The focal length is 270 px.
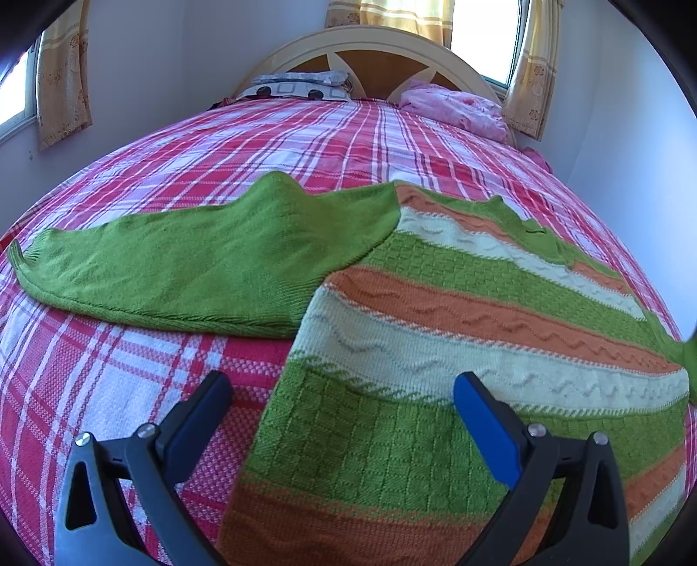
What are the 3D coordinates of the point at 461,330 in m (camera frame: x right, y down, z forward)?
(0.064, 0.018, 0.129)

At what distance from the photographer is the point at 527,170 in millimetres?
586

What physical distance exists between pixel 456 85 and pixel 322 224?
5.650ft

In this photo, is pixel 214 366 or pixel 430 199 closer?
pixel 214 366

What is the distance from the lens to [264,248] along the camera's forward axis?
0.152m

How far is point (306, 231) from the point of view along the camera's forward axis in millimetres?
165

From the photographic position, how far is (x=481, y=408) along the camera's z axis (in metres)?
0.078

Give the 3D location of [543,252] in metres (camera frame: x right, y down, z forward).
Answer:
(0.208, -0.045, 0.210)

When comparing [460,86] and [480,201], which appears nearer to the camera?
[480,201]

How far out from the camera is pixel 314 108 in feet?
2.412

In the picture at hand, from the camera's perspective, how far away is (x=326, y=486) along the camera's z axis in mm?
75

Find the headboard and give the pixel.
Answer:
(379,48)

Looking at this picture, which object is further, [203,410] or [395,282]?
[395,282]

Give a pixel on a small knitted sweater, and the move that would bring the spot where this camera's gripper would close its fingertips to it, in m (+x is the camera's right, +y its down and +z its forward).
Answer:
(458, 331), offset (0.062, -0.016, -0.003)

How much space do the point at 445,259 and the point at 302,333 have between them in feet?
0.381

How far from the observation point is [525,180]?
1.542 ft

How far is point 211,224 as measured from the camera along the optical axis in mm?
179

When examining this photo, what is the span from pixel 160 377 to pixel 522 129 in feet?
6.590

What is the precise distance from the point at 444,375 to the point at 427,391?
0.013 m
